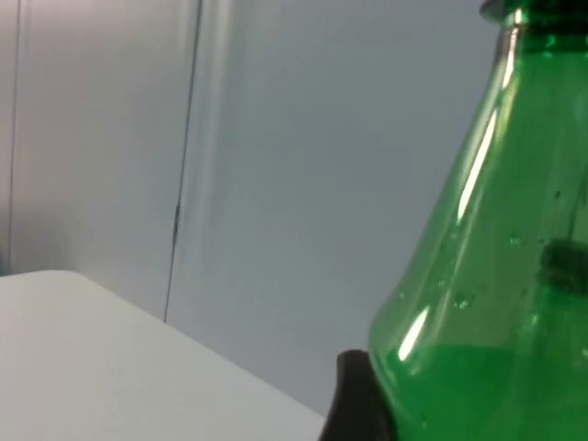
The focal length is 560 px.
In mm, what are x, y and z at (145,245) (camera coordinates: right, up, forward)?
(-175, -11, 667)

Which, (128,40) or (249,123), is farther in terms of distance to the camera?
(128,40)

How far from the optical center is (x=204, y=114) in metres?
0.580

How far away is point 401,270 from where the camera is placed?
0.452 m

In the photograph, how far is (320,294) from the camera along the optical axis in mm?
508

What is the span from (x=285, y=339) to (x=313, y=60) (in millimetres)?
259

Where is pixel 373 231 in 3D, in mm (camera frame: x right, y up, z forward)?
(67, 5, 466)

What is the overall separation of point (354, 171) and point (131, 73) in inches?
12.79

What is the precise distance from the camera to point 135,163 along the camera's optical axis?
0.663 m

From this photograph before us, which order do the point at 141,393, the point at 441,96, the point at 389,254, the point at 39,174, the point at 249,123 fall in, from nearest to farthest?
the point at 441,96 < the point at 389,254 < the point at 141,393 < the point at 249,123 < the point at 39,174

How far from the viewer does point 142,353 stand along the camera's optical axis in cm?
57.9

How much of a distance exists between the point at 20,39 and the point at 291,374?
0.623 metres

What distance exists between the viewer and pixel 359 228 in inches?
18.67

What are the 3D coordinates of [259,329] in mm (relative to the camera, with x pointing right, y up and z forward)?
(-33, -93, 561)

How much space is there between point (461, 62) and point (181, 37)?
12.32 inches

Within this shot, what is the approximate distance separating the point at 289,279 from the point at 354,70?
0.647ft

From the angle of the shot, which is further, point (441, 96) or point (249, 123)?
point (249, 123)

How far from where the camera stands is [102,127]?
698 millimetres

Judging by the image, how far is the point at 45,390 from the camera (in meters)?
0.487

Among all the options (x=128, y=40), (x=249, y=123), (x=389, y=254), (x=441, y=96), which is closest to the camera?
(x=441, y=96)

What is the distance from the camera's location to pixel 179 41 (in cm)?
59.4

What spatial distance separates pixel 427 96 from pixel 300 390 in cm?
29.0

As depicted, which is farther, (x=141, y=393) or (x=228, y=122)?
(x=228, y=122)
